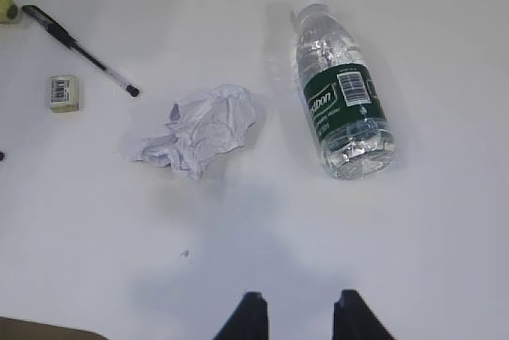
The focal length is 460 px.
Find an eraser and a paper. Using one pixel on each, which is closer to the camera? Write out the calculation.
Eraser: at (62, 92), depth: about 42.1 cm
Paper: at (199, 127), depth: about 37.7 cm
Depths: 37.7 < 42.1
Closer: paper
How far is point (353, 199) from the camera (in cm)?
41.3
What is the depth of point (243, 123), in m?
0.41
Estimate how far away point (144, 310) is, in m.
0.38
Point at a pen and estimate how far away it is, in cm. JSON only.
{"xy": [80, 49], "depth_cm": 44.7}
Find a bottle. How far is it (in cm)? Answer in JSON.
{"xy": [343, 94], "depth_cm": 38.0}
